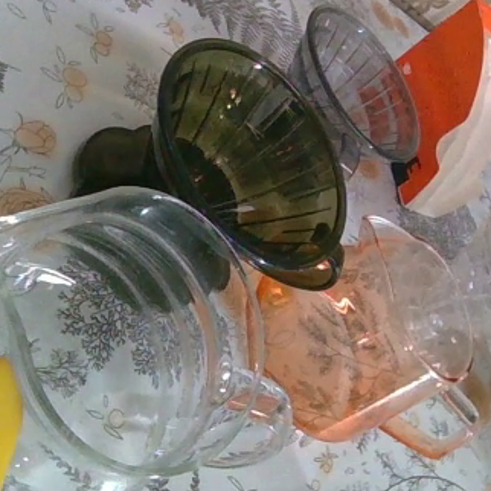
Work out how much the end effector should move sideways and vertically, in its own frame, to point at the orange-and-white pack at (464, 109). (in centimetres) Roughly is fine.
The gripper should go 12 cm right and 9 cm down.
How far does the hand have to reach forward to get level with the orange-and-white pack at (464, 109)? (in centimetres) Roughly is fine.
36 cm from the fingertips.
